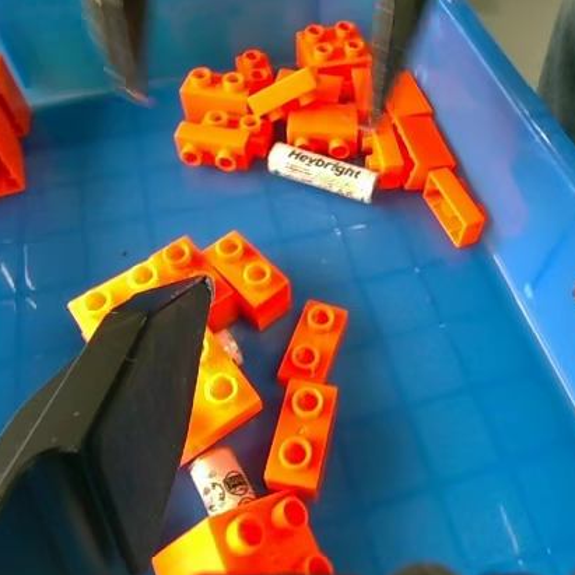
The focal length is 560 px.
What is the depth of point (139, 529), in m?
0.070
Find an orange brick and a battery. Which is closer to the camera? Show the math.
Orange brick: pixel (298, 453), depth ≈ 16.2 cm
Battery: pixel (311, 168), depth ≈ 23.6 cm
Comparison: 16.2 < 23.6
Closer: orange brick
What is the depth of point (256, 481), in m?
0.171
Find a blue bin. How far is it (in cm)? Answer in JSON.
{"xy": [479, 460], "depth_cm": 18.1}
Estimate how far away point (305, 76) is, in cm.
24.1
